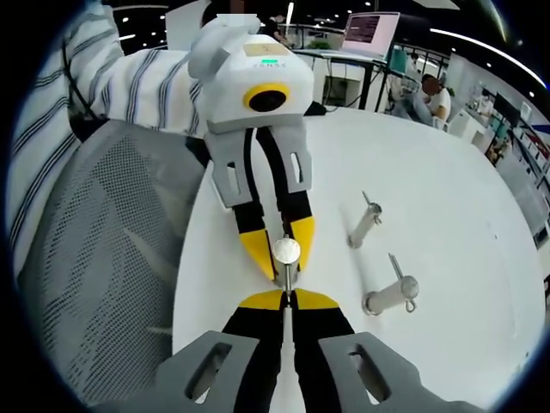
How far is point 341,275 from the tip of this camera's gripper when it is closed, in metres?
0.07

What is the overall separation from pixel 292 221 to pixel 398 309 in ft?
0.49

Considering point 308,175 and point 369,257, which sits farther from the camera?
point 369,257

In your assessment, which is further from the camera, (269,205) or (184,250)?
(269,205)

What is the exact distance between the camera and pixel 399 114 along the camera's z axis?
165.2 cm

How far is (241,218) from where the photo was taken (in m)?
0.14

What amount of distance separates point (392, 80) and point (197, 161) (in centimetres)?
244.4

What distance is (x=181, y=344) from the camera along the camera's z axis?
12.0 centimetres

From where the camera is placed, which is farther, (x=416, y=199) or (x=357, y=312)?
(x=416, y=199)

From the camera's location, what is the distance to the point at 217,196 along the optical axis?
0.24 meters

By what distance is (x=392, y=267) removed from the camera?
0.577 feet

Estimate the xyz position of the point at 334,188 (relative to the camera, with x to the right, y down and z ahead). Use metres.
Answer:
(0.071, -0.030, 0.249)

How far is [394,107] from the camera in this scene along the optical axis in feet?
5.56

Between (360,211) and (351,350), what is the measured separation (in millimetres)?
197

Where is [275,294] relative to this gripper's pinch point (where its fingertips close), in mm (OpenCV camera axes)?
(-9, -10, -23)

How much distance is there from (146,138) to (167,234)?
130 millimetres

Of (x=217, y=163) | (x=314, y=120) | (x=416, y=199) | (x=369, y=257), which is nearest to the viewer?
(x=217, y=163)

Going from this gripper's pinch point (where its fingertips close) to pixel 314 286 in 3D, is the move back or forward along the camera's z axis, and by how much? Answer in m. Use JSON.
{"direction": "forward", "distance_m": 0.042}

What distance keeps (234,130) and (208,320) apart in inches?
6.60

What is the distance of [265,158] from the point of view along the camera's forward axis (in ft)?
0.95

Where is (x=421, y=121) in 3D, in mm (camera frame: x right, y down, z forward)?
(1515, -973, 1411)

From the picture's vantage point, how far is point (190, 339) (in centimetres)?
12.5

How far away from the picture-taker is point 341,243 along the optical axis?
0.646 feet

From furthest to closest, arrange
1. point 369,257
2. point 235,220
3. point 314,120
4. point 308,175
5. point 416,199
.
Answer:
point 314,120 > point 416,199 > point 235,220 > point 369,257 > point 308,175

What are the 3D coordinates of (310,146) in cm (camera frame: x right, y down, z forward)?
(4.8, -11.5, 31.6)

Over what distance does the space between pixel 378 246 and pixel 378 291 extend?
0.181 feet

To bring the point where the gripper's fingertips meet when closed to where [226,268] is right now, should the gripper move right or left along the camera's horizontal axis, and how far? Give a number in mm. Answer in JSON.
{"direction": "left", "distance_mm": 64}
